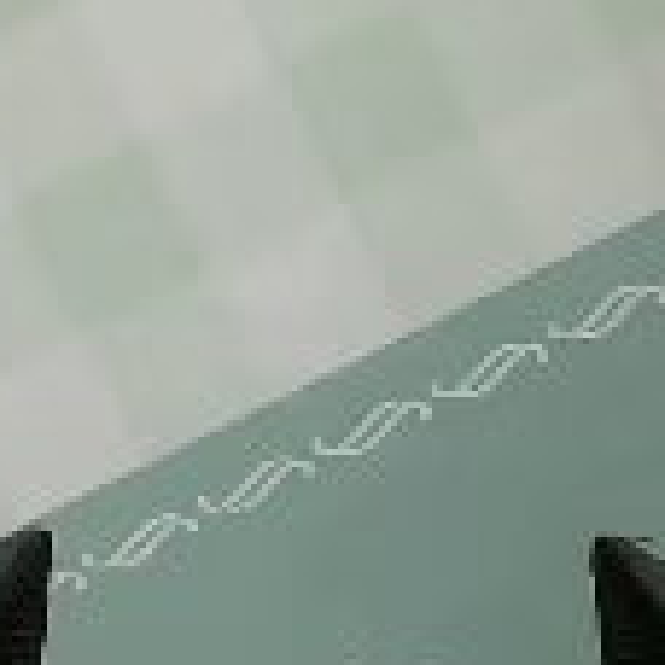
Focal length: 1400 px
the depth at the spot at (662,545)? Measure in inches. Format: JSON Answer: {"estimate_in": 14.7}
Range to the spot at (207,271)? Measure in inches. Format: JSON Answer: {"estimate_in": 14.4}
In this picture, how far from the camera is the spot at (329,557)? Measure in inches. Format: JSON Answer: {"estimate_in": 14.8}
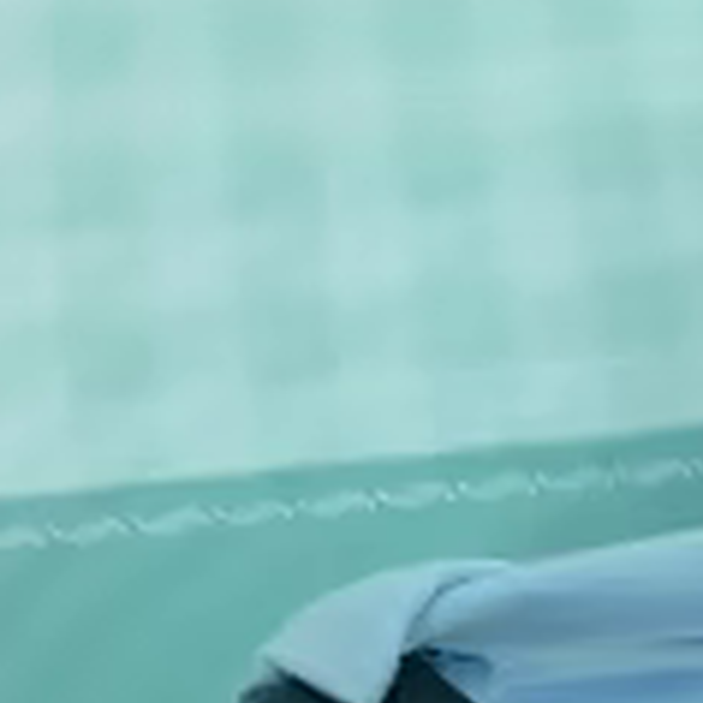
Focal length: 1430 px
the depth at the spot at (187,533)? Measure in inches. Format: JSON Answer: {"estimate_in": 23.3}
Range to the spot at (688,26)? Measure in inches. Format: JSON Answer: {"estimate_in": 26.6}
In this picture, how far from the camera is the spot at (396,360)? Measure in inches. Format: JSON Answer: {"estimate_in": 24.3}
